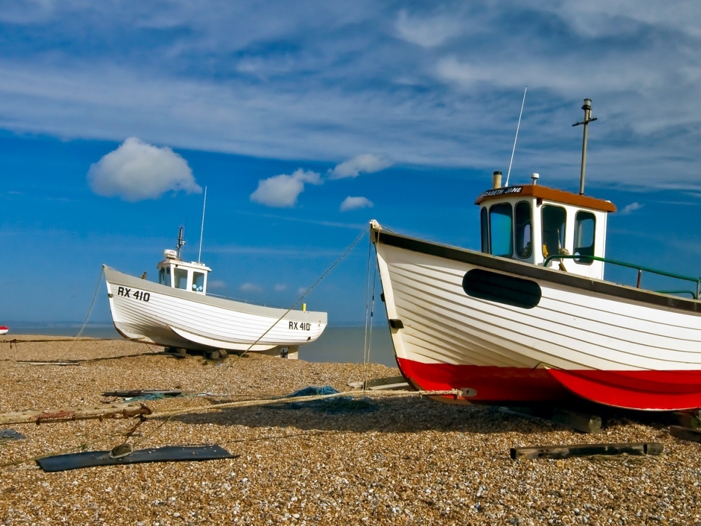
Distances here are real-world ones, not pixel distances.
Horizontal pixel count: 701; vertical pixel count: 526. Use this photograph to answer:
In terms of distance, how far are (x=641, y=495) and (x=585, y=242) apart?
3.91 m

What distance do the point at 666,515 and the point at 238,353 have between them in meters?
16.8

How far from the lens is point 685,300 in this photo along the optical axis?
7050 millimetres

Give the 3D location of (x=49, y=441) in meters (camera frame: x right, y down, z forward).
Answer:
(-3.41, 2.03, 7.26)

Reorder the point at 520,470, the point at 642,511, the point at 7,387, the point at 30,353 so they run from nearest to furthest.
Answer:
the point at 642,511, the point at 520,470, the point at 7,387, the point at 30,353

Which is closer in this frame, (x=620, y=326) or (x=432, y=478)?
(x=432, y=478)

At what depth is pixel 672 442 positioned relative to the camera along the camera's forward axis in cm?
721

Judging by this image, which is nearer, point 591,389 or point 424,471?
point 424,471

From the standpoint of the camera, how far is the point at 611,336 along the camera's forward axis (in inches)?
270

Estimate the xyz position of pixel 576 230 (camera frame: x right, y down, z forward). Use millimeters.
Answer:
(3020, -431, 8057)

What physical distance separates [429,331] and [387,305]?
58 centimetres

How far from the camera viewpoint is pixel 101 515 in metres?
4.72

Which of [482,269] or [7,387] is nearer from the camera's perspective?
[482,269]

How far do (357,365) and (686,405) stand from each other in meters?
12.5

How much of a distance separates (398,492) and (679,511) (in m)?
2.22

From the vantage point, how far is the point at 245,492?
5.20 meters

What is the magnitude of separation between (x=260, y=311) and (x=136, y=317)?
3.93m

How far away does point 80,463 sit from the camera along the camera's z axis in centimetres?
602

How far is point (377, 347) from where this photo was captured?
123ft

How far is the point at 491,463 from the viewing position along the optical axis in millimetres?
6059

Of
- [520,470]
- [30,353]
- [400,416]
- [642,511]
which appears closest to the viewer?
[642,511]

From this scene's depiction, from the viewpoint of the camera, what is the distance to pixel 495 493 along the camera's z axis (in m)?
5.07

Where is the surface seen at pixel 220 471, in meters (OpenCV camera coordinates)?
(-1.21, 1.95, 5.87)
